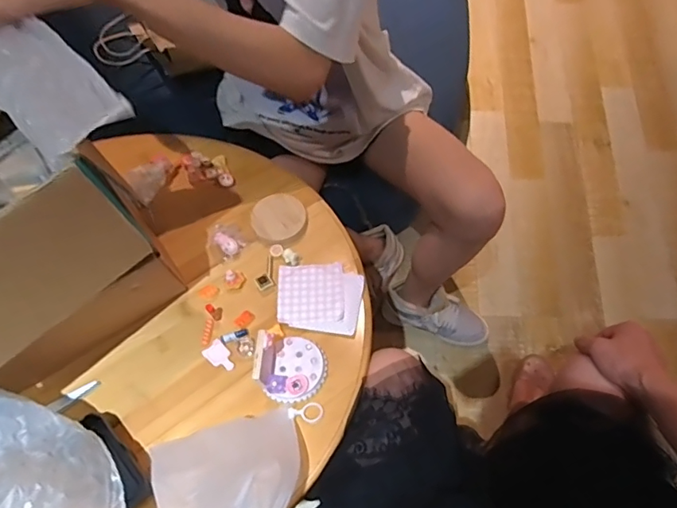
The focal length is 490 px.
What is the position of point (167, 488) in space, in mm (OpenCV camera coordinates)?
(-163, 230, 480)

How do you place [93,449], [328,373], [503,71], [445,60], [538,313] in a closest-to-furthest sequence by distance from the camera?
[93,449] → [328,373] → [538,313] → [445,60] → [503,71]

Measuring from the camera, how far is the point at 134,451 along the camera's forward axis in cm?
53.7

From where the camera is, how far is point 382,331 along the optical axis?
1.094 metres

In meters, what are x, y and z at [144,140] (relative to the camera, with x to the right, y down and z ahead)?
(-0.256, -0.149, 0.742)

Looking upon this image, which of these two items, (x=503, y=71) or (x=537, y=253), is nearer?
(x=537, y=253)

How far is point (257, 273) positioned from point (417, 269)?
0.359 meters

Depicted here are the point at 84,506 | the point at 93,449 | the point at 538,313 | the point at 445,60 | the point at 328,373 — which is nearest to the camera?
the point at 84,506

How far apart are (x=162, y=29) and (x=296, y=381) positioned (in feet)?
1.263

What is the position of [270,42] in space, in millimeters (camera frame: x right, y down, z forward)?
(-67, -228, 586)

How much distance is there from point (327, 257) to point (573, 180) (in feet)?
2.850

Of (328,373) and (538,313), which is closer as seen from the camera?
(328,373)

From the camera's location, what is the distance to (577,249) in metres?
1.119

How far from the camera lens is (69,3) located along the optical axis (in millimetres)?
507

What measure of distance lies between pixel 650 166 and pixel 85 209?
125.8 cm

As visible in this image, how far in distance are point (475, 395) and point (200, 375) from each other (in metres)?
0.629

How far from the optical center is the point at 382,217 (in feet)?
4.013

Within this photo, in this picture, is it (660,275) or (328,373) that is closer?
(328,373)

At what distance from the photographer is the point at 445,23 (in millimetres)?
1182

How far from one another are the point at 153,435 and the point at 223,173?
342 mm

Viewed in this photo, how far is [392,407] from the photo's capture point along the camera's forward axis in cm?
52.6

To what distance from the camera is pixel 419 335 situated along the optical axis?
1.079m

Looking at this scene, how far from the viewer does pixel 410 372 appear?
55.7cm
